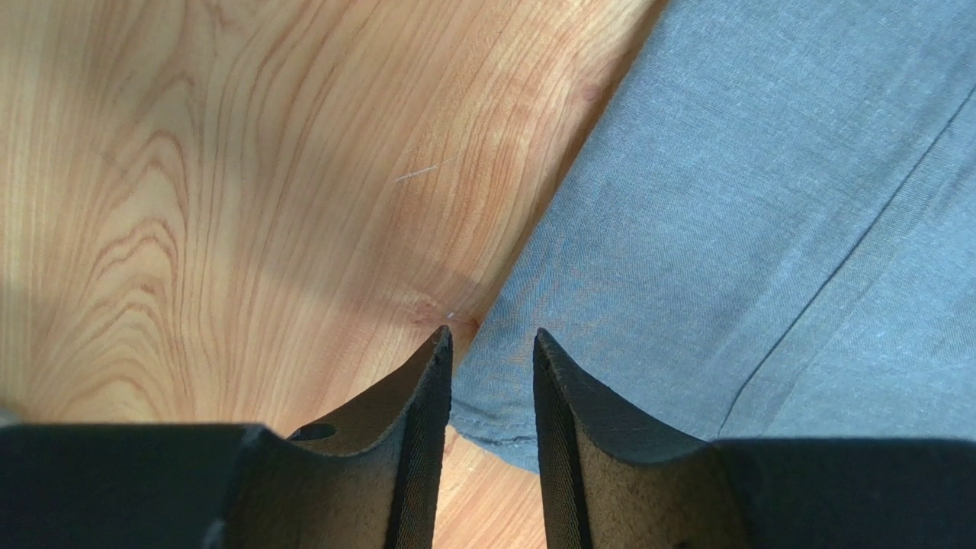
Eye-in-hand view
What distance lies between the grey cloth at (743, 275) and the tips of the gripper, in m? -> 0.096 m
